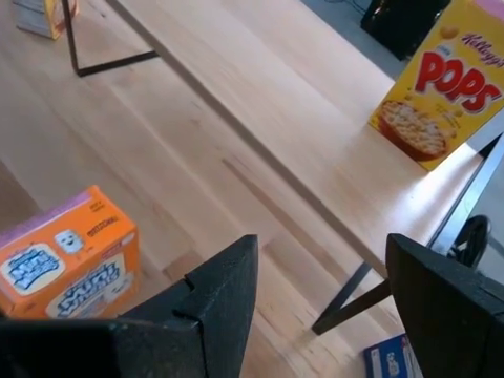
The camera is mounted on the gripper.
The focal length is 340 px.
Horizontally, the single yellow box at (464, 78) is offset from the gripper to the right.
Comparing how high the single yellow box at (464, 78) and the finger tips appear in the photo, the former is higher.
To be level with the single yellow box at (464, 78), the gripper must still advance 16 centimetres.
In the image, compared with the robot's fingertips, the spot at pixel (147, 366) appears lower.
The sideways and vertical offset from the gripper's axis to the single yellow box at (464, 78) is 11 centimetres right and 5 centimetres up.
